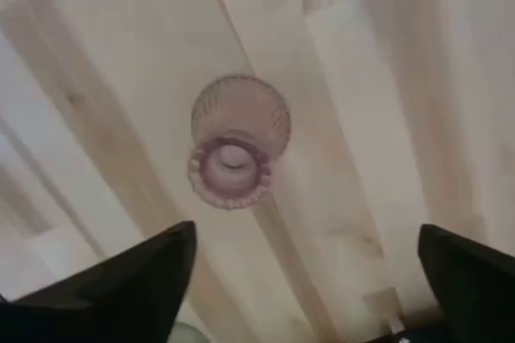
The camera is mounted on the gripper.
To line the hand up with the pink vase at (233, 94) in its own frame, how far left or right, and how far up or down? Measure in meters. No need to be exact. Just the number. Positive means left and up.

(+0.04, +0.03)

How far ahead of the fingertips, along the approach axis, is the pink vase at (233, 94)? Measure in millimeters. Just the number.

125

